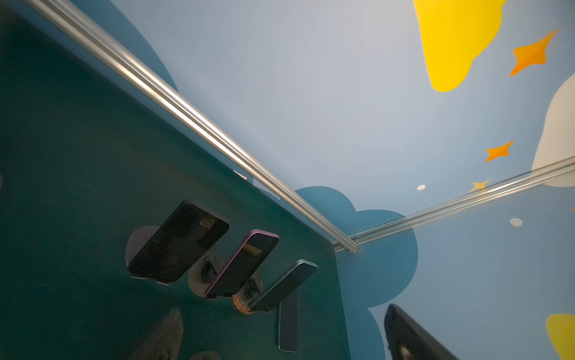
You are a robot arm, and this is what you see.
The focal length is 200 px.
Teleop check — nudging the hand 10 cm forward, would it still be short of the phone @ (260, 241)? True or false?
true

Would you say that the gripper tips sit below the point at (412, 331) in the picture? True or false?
false

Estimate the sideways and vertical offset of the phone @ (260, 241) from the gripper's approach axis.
3.3 cm to the left, then 11.7 cm down

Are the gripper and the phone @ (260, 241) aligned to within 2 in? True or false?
false

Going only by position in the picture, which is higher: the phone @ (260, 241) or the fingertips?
the phone @ (260, 241)

